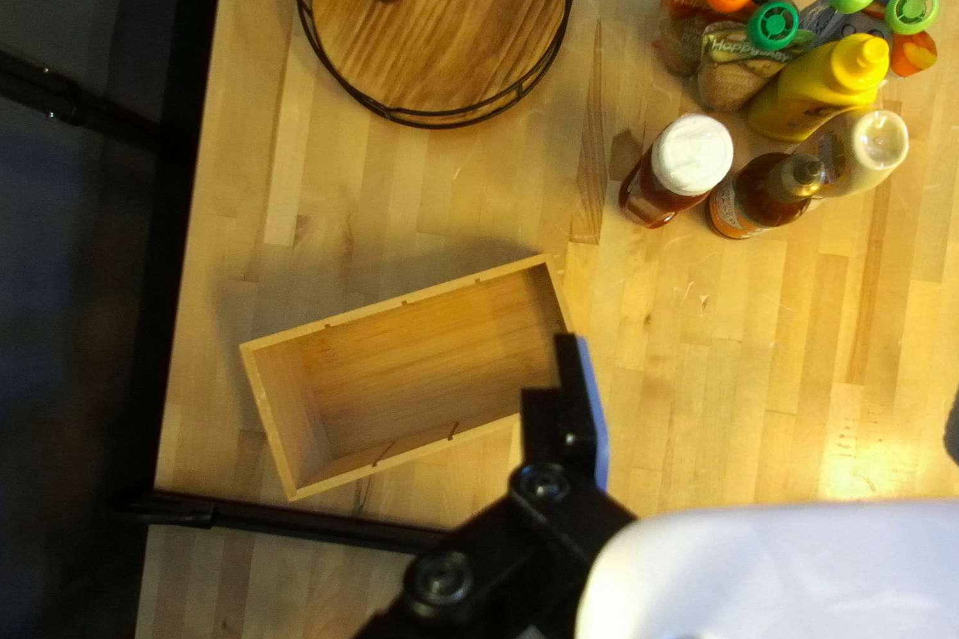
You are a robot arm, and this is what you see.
For my lab report, what is the width of the yellow squeeze bottle (millimeters)? Number only.
=> 53
Width across the white-lidded jar at (683, 166), please. Measure in millimeters. Number only.
=> 52
Say the depth of the yellow squeeze bottle. Measure in millimeters. Number only.
=> 487
Say the depth of the wooden box. Measure in millimeters. Number only.
=> 614
Tell me how far it is between the white-lidded jar at (683, 166) and the wooden box at (384, 381). Measure in millimeters. Number only.
=> 322
